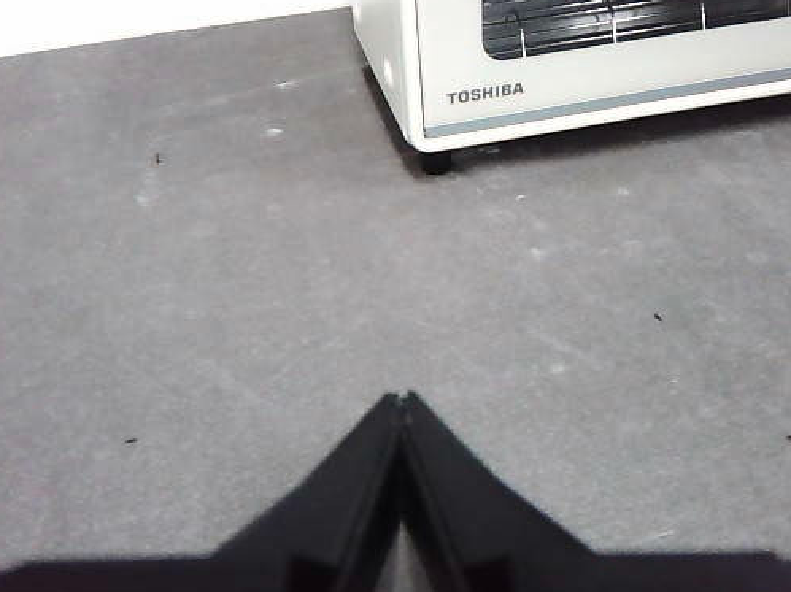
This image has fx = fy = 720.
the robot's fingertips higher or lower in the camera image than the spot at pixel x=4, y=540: higher
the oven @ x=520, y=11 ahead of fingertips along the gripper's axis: 27.6 cm
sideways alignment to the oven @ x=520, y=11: right: 5.9 cm
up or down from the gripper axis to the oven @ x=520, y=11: up
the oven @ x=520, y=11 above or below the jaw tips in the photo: above
